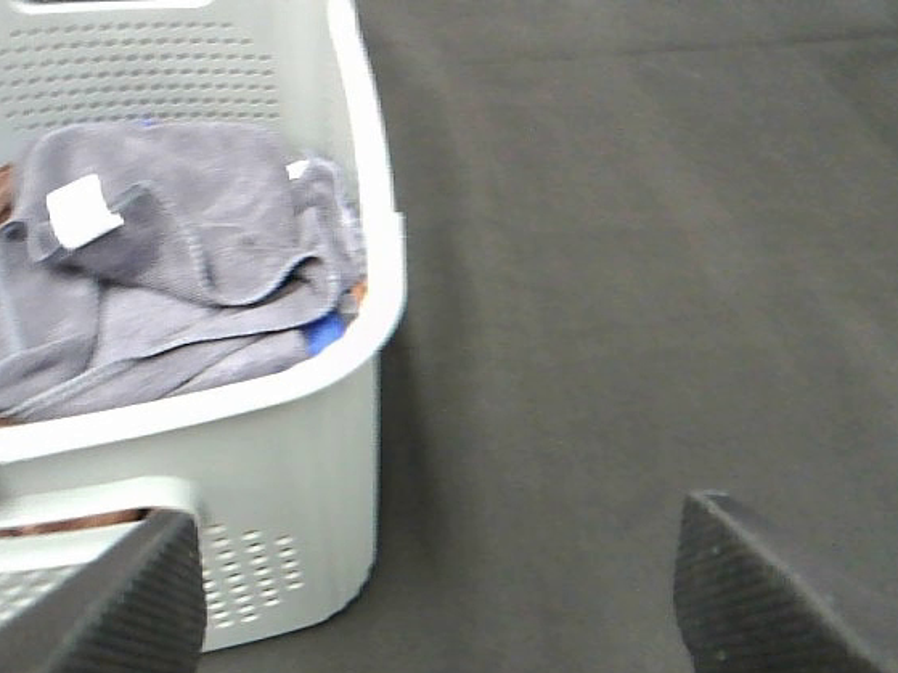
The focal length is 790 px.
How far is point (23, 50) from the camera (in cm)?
48.6
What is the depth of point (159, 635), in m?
0.102
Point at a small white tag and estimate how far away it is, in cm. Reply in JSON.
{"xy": [82, 217], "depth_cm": 37.4}
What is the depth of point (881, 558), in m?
0.398
